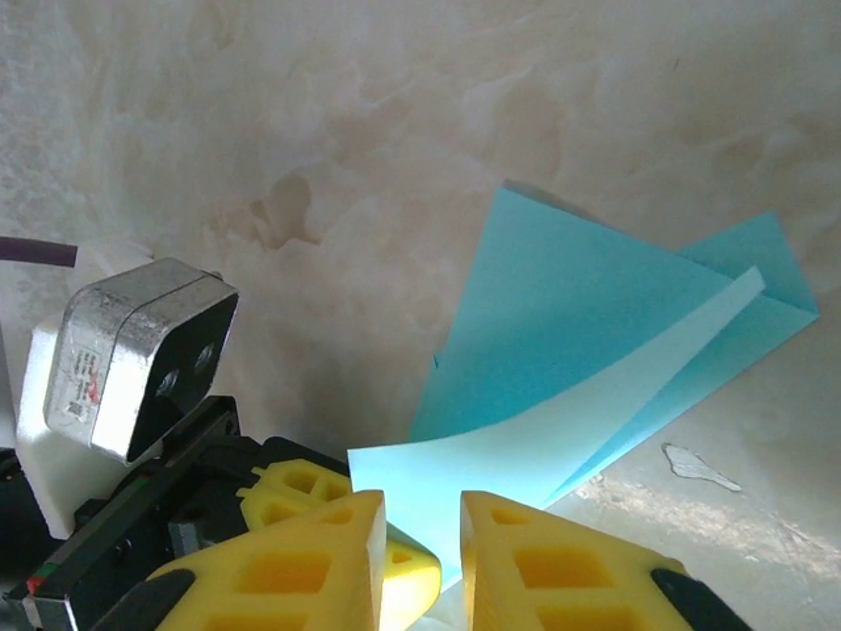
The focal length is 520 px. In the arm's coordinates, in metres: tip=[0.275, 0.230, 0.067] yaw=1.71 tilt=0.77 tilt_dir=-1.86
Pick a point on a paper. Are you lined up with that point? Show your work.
Paper: pixel (591, 334)
Going straight down, the gripper lands at: (549, 439)
Offset right in the image ~ 0.006 m
Offset up in the image ~ 0.025 m
Image right, in the arm's axes = (cos(yaw), sin(yaw)) = (cos(1.71), sin(1.71)) = (-0.139, 0.990)
Image up, in the arm's axes = (-sin(yaw), cos(yaw)) = (-0.990, -0.139)
Move = offset right * image right + offset up * image up = 0.006 * (-0.139, 0.990) + 0.025 * (-0.990, -0.139) = (-0.026, 0.002) m
New position = tip + move = (0.275, 0.230) + (-0.026, 0.002) = (0.249, 0.232) m
Length of the move = sqrt((-0.026)**2 + 0.002**2) = 0.026 m
Lined up (within 0.02 m)? 0.026 >= 0.02, so no
